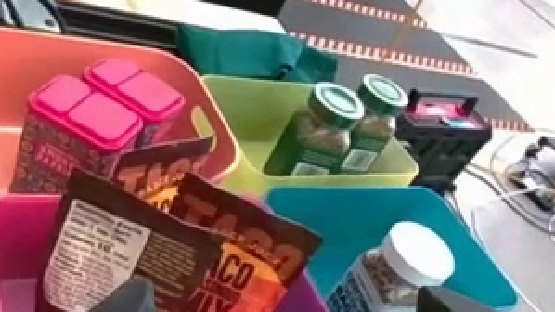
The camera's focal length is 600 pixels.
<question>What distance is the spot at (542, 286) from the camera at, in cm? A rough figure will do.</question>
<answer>Depth: 233 centimeters.</answer>
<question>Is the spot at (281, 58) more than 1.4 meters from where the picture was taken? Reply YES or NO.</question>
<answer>NO</answer>
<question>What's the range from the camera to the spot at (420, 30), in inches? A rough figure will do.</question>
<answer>About 162 inches.</answer>
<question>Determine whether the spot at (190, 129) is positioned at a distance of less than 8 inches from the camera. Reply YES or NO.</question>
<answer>NO</answer>
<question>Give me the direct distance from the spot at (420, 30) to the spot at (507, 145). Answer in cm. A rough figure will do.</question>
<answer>Somewhere around 120 centimeters.</answer>
